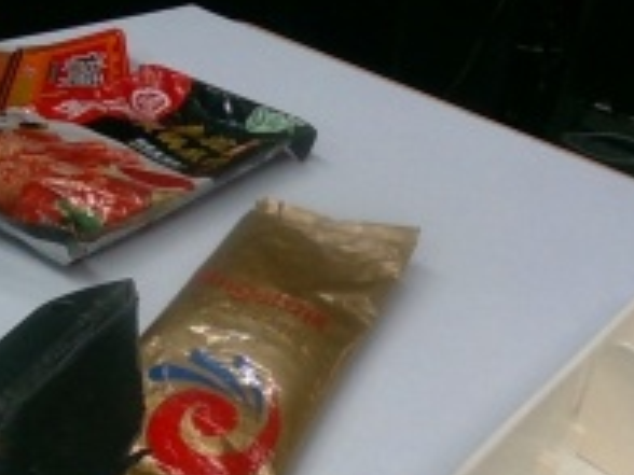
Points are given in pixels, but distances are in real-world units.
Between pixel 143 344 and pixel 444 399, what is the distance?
0.432 feet

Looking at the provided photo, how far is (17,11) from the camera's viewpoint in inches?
51.86

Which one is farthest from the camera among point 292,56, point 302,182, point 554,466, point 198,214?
point 292,56

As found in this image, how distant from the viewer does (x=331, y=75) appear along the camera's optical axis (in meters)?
0.624

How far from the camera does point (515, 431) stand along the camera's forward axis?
0.226m

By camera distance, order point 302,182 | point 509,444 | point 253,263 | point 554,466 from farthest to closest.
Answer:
point 302,182, point 253,263, point 554,466, point 509,444

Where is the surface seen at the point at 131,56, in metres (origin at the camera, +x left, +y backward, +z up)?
(0.162, -0.635, 0.157)

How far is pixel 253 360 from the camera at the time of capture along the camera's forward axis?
28.2cm

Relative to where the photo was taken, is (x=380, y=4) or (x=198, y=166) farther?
(x=380, y=4)

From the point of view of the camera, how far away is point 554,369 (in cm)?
32.6

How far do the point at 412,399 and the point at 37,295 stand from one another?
0.620 ft

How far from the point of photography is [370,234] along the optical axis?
1.224ft

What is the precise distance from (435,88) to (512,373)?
1491 mm

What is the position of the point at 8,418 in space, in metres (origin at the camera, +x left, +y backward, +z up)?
(0.028, -0.064, -0.016)

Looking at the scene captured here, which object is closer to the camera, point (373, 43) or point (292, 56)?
point (292, 56)

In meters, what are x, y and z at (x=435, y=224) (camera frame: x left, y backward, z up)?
(-0.073, -0.430, 0.007)

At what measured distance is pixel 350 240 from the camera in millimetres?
368

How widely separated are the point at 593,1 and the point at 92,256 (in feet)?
4.918

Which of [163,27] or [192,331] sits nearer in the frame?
[192,331]

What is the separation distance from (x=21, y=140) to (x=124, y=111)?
101mm

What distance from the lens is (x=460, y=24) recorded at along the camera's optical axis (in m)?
1.623

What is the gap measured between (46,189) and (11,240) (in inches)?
1.82

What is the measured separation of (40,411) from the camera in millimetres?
68
